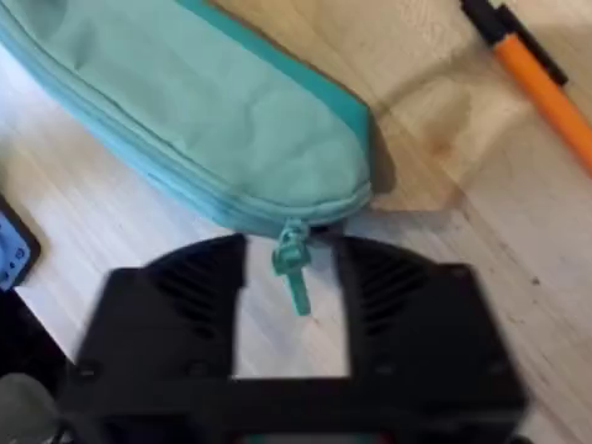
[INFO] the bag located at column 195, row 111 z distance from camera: 194 millimetres
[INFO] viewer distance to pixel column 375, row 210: 251 millimetres
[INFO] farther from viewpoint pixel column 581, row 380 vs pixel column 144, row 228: pixel column 144, row 228
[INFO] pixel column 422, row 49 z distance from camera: 219 millimetres
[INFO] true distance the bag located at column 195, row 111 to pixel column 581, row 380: 231 millimetres
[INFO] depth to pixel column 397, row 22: 220 millimetres
